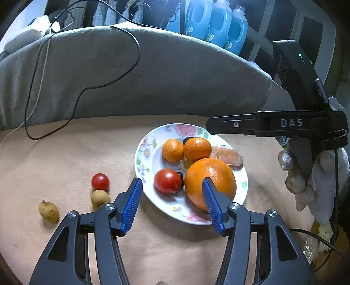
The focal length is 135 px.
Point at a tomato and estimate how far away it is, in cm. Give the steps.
Location: (168, 180)
Endpoints: (154, 181), (183, 181)
Size in pixels = 183 - 154 = 29 px
Actual size ≈ 3.5 cm
Distance from the camera = focal length × actual size / size in pixels = 135 × 3.5 / 29 = 16.3 cm
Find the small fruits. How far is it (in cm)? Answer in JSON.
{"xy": [100, 181], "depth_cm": 14.7}
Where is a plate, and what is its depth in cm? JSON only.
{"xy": [144, 153], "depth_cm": 18.7}
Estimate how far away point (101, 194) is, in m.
0.13
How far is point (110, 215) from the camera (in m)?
0.07
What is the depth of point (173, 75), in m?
0.25
